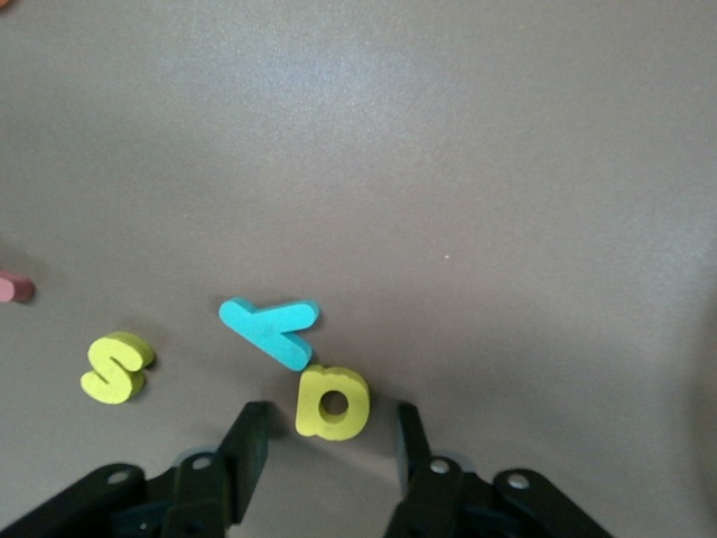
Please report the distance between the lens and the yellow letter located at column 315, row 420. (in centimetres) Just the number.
15
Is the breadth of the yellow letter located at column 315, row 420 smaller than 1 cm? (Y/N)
N
